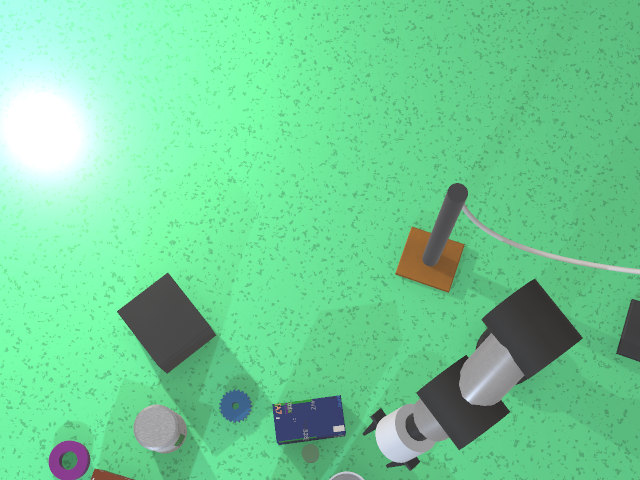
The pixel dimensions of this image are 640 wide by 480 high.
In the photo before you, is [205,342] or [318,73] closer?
[205,342]

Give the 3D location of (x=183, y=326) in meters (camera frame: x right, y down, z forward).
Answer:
(-0.234, 0.148, 1.645)

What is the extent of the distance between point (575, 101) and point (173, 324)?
2.859 feet

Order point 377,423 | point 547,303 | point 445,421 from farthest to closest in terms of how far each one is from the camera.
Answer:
point 377,423 > point 445,421 > point 547,303

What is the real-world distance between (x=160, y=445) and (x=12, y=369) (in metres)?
0.340

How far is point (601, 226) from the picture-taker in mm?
1780

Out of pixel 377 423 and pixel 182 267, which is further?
pixel 182 267

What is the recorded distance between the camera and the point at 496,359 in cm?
119.5

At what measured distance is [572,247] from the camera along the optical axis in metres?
1.770

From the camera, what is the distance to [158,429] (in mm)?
1579

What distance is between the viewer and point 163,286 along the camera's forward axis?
166.4cm

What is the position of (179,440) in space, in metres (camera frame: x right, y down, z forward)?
(-0.238, 0.340, 1.628)

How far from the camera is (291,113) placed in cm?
184.5

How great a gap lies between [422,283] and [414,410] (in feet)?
1.533

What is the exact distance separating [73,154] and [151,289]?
13.61 inches

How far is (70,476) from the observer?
164.9cm

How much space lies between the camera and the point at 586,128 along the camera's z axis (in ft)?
6.011
